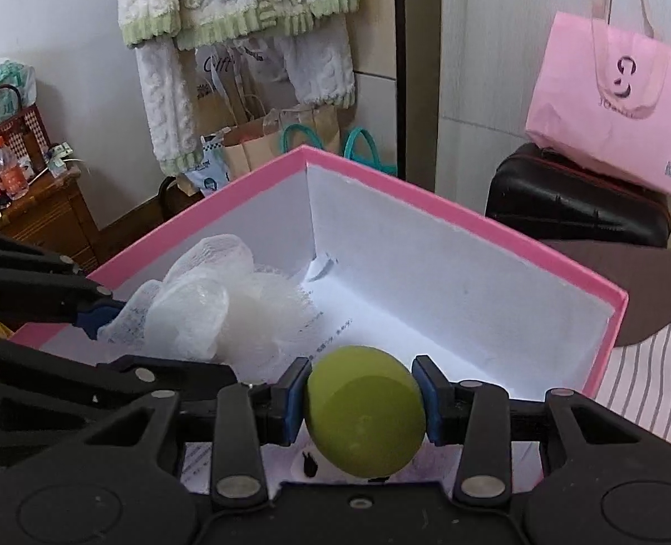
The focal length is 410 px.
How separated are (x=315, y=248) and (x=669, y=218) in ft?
2.26

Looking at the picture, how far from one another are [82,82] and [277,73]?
67.7cm

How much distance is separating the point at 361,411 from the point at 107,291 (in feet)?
0.40

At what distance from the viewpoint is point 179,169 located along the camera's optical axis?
3.110 ft

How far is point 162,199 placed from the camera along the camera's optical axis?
1.53m

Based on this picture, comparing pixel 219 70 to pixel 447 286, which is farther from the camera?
pixel 219 70

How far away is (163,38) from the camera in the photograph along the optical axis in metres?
0.72

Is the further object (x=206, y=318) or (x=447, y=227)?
(x=447, y=227)

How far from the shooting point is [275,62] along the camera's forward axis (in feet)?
3.86

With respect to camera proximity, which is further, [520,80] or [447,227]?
[520,80]

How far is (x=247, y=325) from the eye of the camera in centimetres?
15.3

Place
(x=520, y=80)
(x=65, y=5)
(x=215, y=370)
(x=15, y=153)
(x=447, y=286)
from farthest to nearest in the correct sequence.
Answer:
(x=65, y=5) → (x=15, y=153) → (x=520, y=80) → (x=447, y=286) → (x=215, y=370)

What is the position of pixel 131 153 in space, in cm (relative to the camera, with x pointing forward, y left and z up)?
(137.2, 76.5, 43.9)

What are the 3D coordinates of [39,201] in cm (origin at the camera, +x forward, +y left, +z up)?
(86.2, 76.5, 18.3)

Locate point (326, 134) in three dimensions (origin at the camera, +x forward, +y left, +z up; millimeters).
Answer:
(1094, 26, 376)

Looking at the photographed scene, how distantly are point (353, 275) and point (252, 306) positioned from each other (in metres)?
0.15

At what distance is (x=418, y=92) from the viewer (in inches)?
40.86

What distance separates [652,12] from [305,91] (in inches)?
35.53

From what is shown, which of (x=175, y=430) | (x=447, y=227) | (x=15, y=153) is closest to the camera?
(x=175, y=430)

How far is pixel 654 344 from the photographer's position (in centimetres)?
26.1

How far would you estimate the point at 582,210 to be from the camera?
24.21 inches

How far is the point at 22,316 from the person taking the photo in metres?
0.13

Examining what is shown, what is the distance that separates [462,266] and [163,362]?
0.15 m
